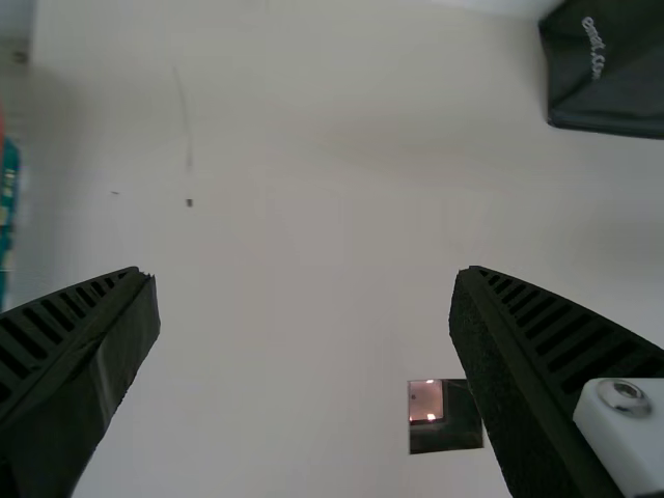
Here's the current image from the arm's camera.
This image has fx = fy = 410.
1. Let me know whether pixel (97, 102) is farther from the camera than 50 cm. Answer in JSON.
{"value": false}
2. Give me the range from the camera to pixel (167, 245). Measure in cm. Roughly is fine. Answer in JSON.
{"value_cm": 33}
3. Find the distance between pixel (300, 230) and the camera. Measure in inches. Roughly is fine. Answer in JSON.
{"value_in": 14}
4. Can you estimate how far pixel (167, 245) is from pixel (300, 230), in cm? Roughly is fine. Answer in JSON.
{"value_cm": 11}
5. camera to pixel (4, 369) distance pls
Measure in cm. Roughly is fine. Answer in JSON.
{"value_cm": 7}
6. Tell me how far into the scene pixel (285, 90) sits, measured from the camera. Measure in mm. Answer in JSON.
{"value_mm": 372}
